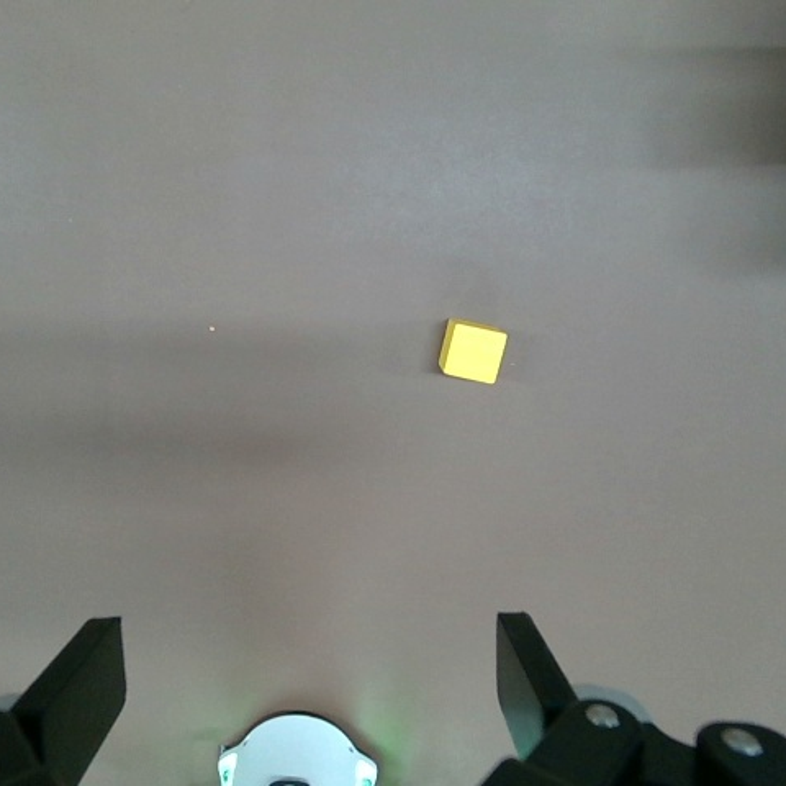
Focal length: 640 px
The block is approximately 5.6 cm in width.
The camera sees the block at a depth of 59.0 cm.
